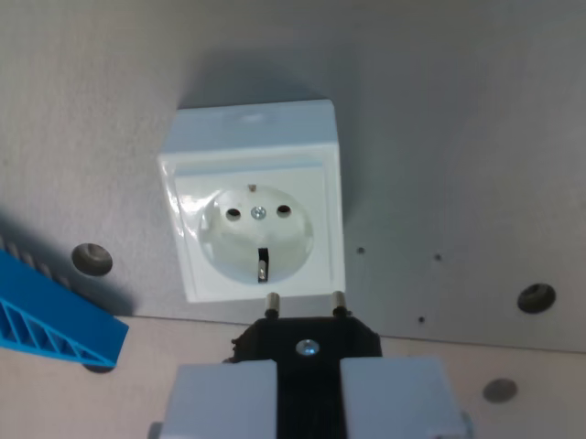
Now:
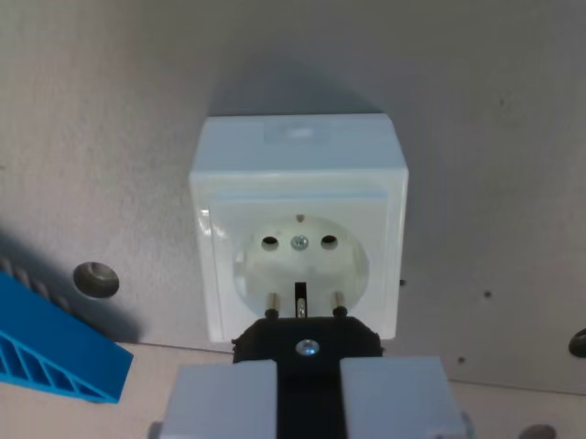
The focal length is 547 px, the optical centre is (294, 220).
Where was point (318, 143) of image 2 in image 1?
[268, 126]
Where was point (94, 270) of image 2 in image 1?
[91, 252]
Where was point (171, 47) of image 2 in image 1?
[142, 51]
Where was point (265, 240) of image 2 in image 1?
[229, 212]
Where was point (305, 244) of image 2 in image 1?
[263, 214]
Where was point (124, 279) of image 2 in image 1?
[116, 258]
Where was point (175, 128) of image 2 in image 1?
[151, 121]
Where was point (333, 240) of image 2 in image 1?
[287, 209]
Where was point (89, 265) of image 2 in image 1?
[85, 247]
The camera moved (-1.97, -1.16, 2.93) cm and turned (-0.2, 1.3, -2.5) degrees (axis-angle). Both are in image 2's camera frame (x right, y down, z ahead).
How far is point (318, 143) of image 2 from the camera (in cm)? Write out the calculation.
Match in image 1: (268, 126)
Lens distortion: small
Without the rotation = (268, 126) rotated by (0.2, -1.3, 2.5) degrees = (260, 123)
Parallax in x = 260 - 318 = -58 px
Pixels from centre = 260 - 294 = -34 px
Depth = (focal length × move right - pixels from centre × move ahead) / parallax = (547 × (-1.97) - (-34) × 2.93) / (-58) = (-1077.59 - (-99.62)) / (-58) = -977.97 / (-58) = 16.9 cm
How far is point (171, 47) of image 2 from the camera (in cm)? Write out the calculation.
Match in image 1: (142, 51)
Lens distortion: small
Without the rotation = (142, 51) rotated by (0.2, -1.3, 2.5) degrees = (136, 41)
Parallax in x = 136 - 171 = -35 px
Pixels from centre = 136 - 294 = -158 px
Depth = (focal length × move right - pixels from centre × move ahead) / parallax = (547 × (-1.97) - (-158) × 2.93) / (-35) = (-1077.59 - (-462.94)) / (-35) = -614.65 / (-35) = 17.6 cm
